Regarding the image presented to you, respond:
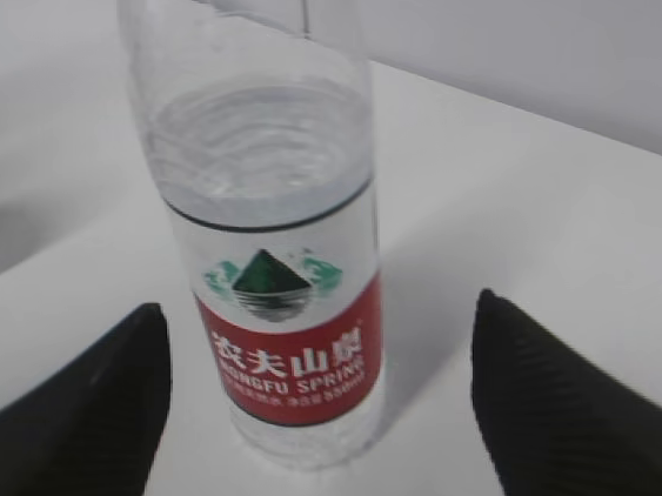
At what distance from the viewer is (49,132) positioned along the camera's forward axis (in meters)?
0.45

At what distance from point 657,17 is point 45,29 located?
0.58 m

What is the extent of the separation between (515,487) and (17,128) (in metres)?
0.47

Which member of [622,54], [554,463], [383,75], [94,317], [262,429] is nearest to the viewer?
[554,463]

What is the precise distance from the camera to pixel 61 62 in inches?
21.39

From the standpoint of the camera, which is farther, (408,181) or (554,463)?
(408,181)

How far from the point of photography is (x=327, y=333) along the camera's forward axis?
0.18 m

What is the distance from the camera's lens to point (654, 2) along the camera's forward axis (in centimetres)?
33.8

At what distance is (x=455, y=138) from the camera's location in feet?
1.34

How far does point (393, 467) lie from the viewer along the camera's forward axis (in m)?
0.23

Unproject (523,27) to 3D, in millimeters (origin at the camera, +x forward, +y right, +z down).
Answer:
(401, 136, -155)

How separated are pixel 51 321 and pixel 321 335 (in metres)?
0.19

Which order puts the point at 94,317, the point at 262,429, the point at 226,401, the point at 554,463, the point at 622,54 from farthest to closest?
the point at 622,54 → the point at 94,317 → the point at 226,401 → the point at 262,429 → the point at 554,463

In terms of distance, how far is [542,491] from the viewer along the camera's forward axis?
0.09 m

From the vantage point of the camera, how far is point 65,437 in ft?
0.25

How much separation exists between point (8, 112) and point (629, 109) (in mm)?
476

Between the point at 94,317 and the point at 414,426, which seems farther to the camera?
the point at 94,317

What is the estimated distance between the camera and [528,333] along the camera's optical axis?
0.10m

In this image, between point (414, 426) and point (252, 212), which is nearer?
point (252, 212)

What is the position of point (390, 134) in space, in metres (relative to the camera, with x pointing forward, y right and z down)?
(0.416, 0.044, -0.083)

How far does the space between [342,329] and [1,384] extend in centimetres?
18.5

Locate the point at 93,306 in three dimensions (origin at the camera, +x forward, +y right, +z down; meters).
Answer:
(0.304, -0.124, 0.030)

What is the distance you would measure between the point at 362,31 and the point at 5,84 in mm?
325
